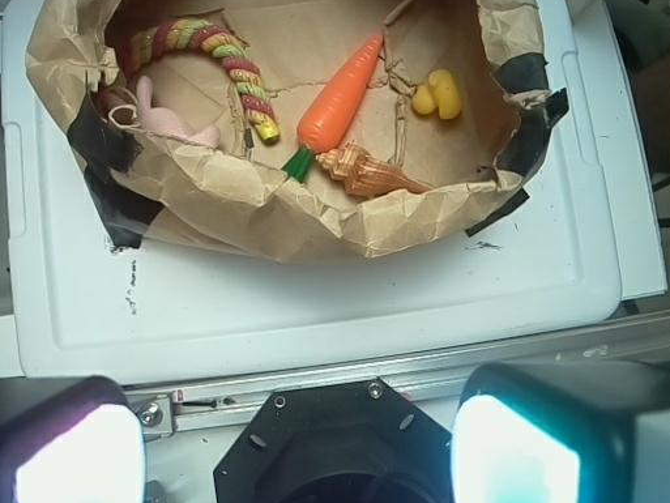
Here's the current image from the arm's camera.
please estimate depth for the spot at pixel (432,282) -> Around 29 cm.
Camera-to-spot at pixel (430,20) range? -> Around 30 cm.
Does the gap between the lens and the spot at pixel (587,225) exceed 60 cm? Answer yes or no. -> No.
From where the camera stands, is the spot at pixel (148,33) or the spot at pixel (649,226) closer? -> The spot at pixel (148,33).
